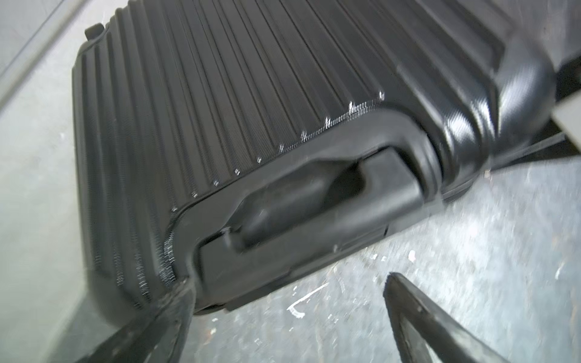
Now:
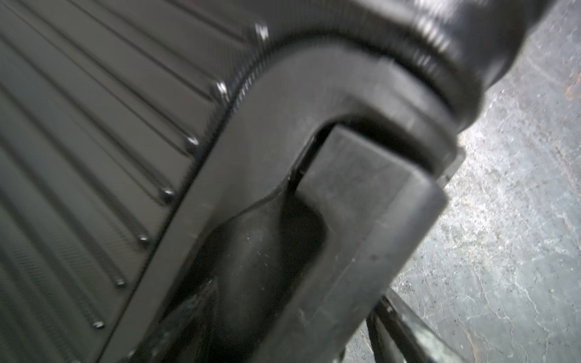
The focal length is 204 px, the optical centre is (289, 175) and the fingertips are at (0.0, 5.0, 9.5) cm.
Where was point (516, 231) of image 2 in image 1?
[468, 314]
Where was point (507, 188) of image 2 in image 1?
[476, 280]
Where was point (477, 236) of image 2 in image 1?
[438, 300]
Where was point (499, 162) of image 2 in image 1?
[479, 259]
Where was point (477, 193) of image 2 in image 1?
[452, 270]
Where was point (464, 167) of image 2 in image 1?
[452, 247]
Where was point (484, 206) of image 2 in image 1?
[453, 282]
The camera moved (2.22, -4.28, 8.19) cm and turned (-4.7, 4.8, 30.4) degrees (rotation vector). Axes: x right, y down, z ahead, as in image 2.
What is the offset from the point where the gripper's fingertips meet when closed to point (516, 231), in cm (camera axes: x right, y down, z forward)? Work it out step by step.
Match in image 1: (468, 314)
Lens distortion: small, but non-square pixels can throw off triangulation
Estimated depth ≈ 21.1 cm
Right of the camera ≈ 23.6 cm
Down from the camera ≈ 5.5 cm
From the fingertips = (right, down, depth) − fingertips = (23.6, 5.5, 21.1) − (0.0, 5.0, 9.5) = (23.6, 0.5, 11.6) cm
Between the fingers? no
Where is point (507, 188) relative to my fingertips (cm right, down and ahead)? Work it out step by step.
Match in image 1: (476, 280)
Lens distortion: small, but non-square pixels can throw off triangulation
Estimated depth ≈ 21.7 cm
Right of the camera = (x − centre x) × depth / focal length = (507 − 289) × 21.7 / 204 = 23.2 cm
Down from the camera = (y − centre y) × depth / focal length = (188 − 175) × 21.7 / 204 = 1.4 cm
From the fingertips = (right, down, depth) − fingertips = (23.2, 1.4, 21.7) − (0.0, 5.0, 9.5) = (23.2, -3.6, 12.2) cm
Between the fingers? no
